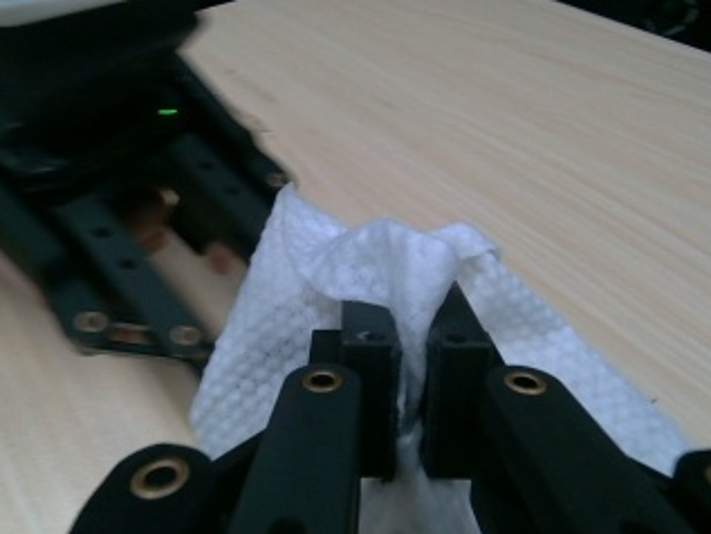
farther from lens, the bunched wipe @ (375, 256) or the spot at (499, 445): the bunched wipe @ (375, 256)
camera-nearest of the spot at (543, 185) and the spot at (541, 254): the spot at (541, 254)
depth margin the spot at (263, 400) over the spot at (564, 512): 5.6 centimetres
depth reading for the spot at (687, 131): 31.1 centimetres
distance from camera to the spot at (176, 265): 21.9 centimetres
